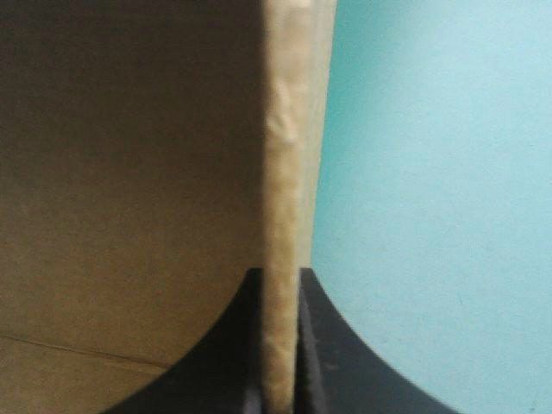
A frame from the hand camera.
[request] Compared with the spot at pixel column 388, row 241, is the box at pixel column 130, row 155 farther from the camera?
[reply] Nope.
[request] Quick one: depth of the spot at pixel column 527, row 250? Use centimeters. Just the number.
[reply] 23.9
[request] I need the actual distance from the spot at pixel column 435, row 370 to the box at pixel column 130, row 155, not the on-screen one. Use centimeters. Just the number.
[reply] 17.2
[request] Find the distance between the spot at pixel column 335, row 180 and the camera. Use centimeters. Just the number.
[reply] 27.6
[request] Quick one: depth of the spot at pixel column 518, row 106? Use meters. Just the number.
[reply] 0.303
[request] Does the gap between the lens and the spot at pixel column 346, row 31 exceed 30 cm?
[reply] Yep.
